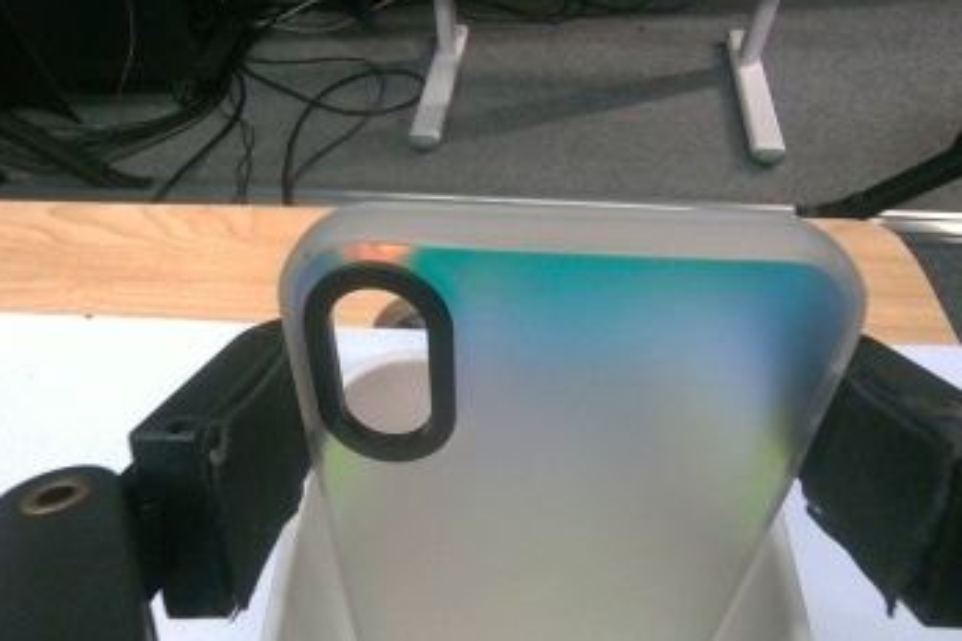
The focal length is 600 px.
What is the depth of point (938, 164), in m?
1.033
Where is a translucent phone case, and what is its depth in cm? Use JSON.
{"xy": [548, 520], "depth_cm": 8.4}
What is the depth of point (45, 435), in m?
0.239
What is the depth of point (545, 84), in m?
1.511
